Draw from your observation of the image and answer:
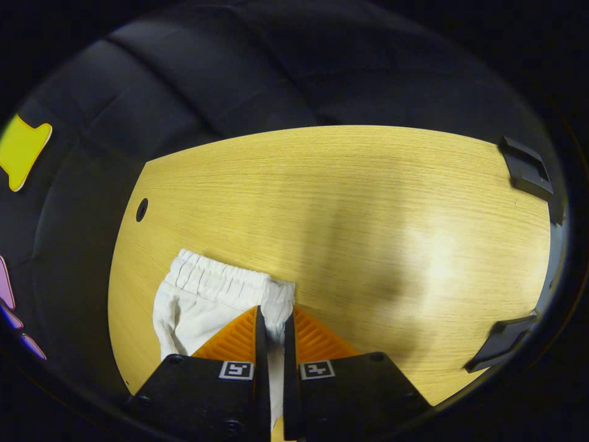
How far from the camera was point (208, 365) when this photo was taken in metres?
0.054

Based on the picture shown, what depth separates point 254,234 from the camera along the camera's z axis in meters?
0.169

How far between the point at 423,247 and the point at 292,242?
98 mm

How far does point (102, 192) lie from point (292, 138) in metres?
0.473

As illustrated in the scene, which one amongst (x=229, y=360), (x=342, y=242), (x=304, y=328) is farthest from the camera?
(x=342, y=242)

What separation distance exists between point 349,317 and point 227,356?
0.273 feet

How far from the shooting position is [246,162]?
0.676 ft

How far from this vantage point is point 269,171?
0.188 meters

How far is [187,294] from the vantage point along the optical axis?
14.9 centimetres

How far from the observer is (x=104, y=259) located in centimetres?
28.8

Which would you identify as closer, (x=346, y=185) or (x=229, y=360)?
(x=229, y=360)

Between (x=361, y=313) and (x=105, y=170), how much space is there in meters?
0.581

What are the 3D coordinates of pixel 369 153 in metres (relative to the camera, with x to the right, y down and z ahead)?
(0.067, -0.065, 0.153)

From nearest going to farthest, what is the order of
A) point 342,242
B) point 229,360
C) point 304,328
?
1. point 229,360
2. point 304,328
3. point 342,242

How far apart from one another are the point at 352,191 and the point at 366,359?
0.420 feet

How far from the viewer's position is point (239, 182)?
0.653 ft

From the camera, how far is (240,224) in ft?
0.587

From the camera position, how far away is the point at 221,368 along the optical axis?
0.175 feet

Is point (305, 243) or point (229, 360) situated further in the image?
point (305, 243)

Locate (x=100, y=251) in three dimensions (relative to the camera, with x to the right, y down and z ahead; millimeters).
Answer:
(-450, 79, 287)

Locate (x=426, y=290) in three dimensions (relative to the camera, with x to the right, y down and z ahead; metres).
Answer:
(0.090, 0.050, 0.103)

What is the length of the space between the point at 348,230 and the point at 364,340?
9.0cm

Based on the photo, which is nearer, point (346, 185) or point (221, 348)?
point (221, 348)
